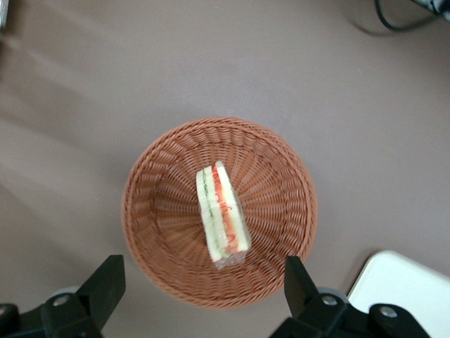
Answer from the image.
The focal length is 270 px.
Would the round reddish-brown basket at pixel (155, 211) sit on the left once the photo is rotated through 180 degrees? no
To remove the part of the round reddish-brown basket at pixel (155, 211) from the shot by discarding one half, left or right, which half goes? left
